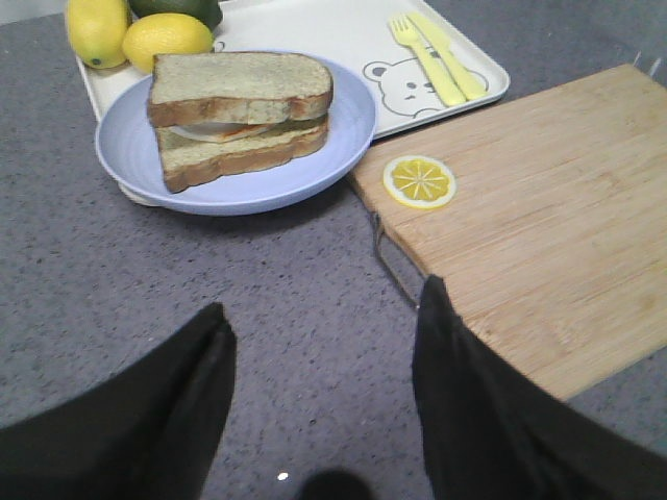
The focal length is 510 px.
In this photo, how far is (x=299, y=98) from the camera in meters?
0.381

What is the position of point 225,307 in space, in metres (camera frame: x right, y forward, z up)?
(-0.075, 0.352, -0.056)

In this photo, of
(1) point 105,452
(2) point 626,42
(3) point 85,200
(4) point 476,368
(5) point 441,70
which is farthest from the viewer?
(2) point 626,42

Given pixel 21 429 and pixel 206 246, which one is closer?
pixel 21 429

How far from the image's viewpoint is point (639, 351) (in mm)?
323

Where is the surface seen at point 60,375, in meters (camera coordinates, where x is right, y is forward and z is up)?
(-0.170, 0.321, -0.093)

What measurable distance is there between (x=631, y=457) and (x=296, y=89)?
35.8 cm

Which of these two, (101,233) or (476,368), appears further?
(101,233)

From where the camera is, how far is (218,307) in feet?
0.372

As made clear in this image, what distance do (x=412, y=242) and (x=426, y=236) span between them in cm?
1.2

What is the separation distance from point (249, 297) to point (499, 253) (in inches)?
7.12

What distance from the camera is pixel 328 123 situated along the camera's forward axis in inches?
17.65

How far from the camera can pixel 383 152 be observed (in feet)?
1.409

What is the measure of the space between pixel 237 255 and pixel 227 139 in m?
0.091

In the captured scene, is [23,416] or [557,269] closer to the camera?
[23,416]

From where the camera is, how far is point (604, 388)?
1.062 feet

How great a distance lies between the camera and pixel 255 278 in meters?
0.369

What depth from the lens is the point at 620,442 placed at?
2.73 inches

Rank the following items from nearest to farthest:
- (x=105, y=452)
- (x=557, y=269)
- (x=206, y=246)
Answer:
1. (x=105, y=452)
2. (x=557, y=269)
3. (x=206, y=246)

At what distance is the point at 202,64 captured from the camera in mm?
411

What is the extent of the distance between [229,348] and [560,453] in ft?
0.218

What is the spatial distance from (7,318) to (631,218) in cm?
45.1

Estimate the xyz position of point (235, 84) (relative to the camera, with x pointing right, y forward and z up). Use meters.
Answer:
(-0.075, 0.386, 0.107)
